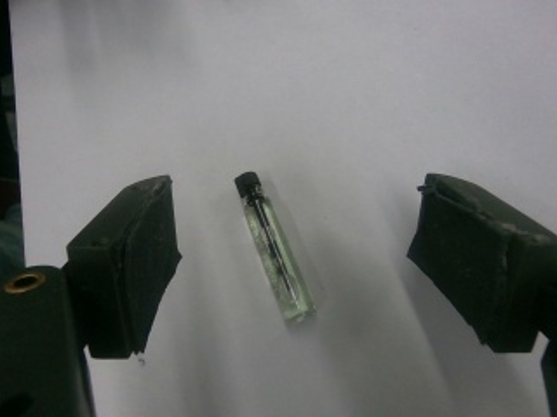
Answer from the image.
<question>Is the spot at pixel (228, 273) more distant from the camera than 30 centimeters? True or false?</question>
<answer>false</answer>
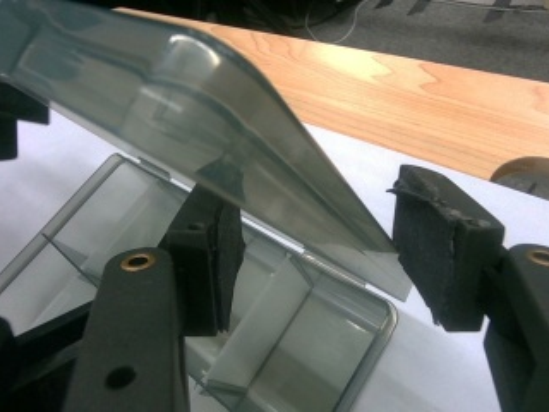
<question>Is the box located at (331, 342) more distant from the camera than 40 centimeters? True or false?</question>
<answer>false</answer>
